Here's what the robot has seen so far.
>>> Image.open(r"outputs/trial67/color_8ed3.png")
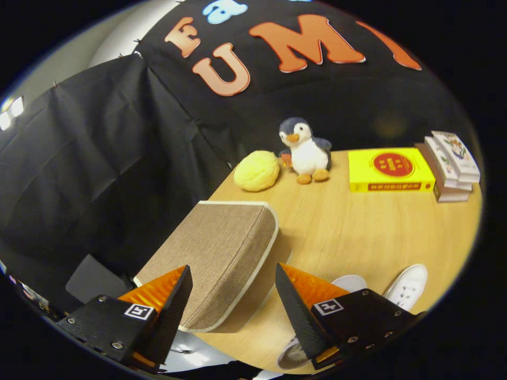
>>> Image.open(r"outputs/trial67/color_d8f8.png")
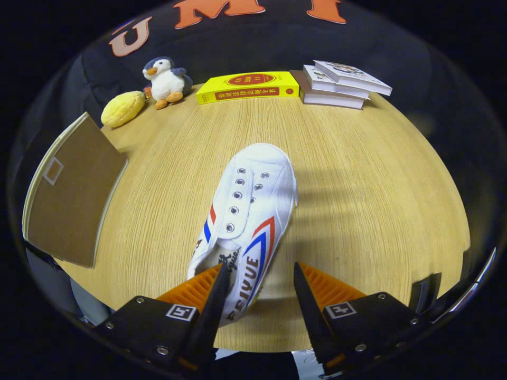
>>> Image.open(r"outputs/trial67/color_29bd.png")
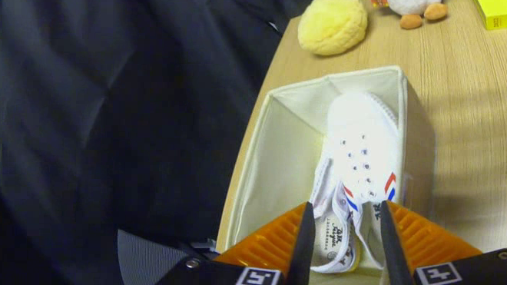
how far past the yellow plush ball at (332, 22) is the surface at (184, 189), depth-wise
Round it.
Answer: About 22 in
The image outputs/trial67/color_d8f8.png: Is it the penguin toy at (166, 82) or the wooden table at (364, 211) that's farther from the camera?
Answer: The penguin toy
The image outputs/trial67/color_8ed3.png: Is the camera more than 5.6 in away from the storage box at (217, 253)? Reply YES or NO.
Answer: YES
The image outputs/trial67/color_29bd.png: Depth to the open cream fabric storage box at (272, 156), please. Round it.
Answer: About 13 in
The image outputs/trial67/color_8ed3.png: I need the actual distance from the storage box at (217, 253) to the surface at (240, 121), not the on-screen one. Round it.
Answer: About 32 in
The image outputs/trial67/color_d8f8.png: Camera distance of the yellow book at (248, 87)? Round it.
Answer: About 14 in
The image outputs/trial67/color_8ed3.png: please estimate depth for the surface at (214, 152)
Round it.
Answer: About 43 in
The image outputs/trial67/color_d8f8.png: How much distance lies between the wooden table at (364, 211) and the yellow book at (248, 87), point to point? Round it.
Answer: About 15 in
